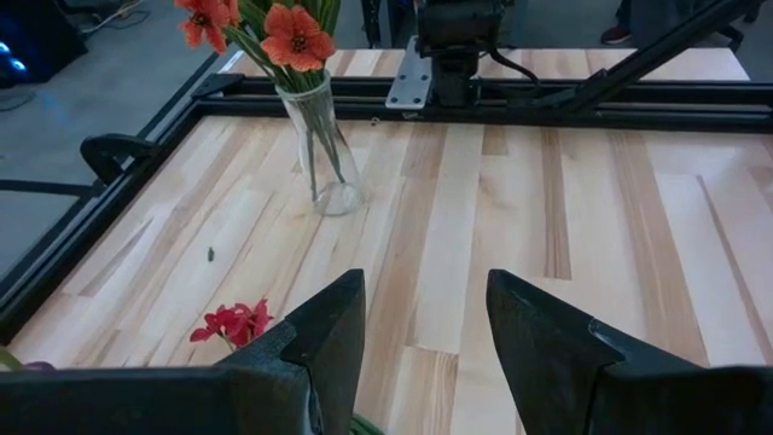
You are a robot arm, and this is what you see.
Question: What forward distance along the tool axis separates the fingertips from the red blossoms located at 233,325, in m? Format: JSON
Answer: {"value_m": 0.164}

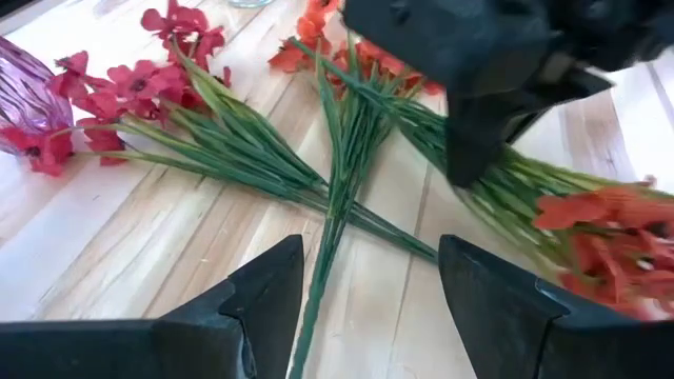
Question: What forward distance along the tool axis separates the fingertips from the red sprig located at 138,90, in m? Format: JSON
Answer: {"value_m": 0.125}

